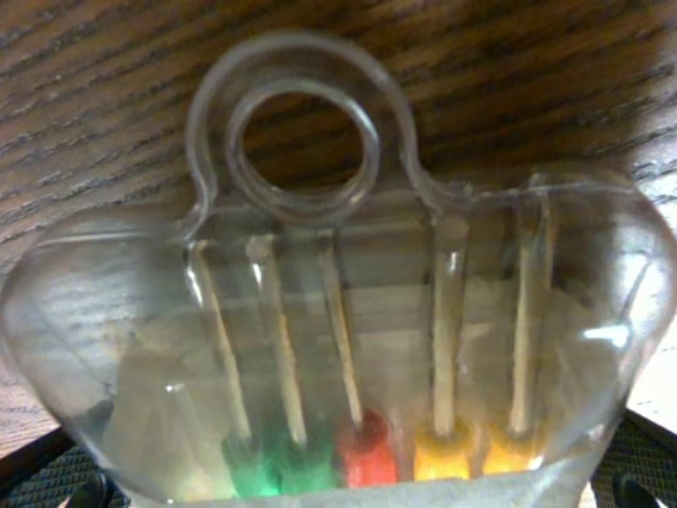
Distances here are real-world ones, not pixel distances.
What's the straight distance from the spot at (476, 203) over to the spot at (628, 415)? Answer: 0.051 m
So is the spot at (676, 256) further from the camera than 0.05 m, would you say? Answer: yes
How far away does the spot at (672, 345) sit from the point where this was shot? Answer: 0.080 m
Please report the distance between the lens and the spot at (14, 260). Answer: 0.081 m
